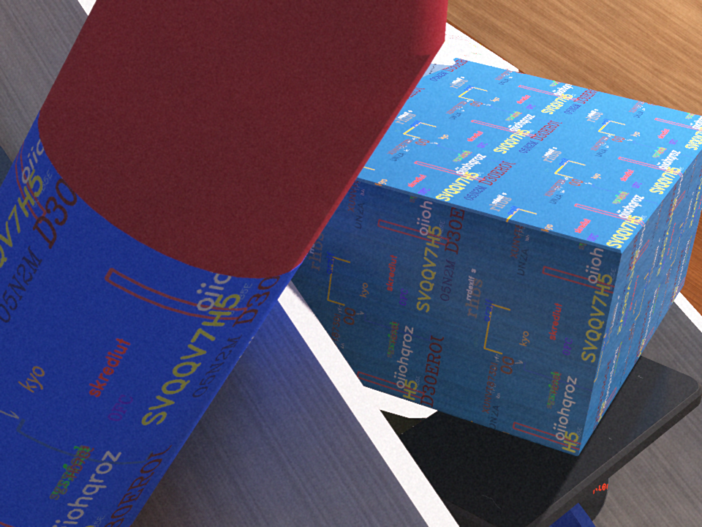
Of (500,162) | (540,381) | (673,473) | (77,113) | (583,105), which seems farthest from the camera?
(673,473)

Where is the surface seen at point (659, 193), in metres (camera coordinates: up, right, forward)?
(0.025, 0.108, 0.505)

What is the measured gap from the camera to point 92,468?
1.397ft

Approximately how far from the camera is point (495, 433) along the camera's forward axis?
1.788 feet

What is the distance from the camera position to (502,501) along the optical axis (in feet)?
1.664

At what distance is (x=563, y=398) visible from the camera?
1.573 feet

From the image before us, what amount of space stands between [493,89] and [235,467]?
20.7 centimetres

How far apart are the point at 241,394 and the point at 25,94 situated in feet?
0.612

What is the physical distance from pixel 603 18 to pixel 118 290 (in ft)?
2.821

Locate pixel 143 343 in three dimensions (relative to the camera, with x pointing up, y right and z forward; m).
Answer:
(-0.022, -0.058, 0.401)

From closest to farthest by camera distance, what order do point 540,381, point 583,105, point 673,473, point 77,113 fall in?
point 77,113
point 540,381
point 583,105
point 673,473

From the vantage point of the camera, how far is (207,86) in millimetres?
361

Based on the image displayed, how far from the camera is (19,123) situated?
0.593 metres

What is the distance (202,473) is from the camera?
1.611ft

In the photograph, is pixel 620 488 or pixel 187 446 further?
pixel 620 488

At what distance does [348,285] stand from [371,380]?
3.6cm

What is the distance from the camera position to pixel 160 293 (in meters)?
0.392

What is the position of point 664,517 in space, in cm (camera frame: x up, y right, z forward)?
(-11.4, 14.1, 64.6)

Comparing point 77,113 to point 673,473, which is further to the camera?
point 673,473

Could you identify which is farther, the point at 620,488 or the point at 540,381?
the point at 620,488

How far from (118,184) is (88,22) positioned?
47 mm

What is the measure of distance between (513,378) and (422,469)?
5.9 cm

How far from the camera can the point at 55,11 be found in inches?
22.78
